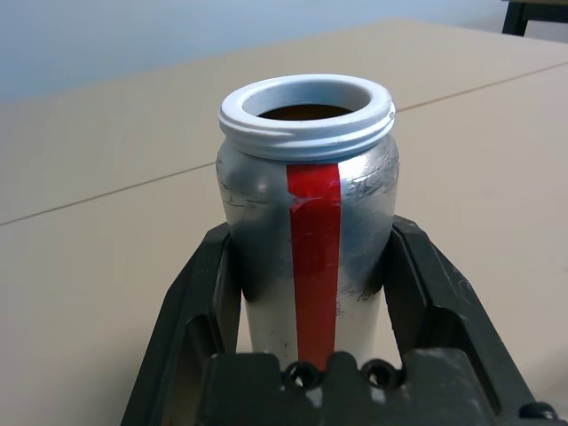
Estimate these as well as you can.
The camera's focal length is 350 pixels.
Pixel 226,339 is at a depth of 8.8 cm.
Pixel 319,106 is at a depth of 10.6 cm.
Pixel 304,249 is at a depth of 8.8 cm.
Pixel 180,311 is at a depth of 8.0 cm.
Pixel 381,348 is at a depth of 16.9 cm.
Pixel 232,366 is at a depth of 6.2 cm.
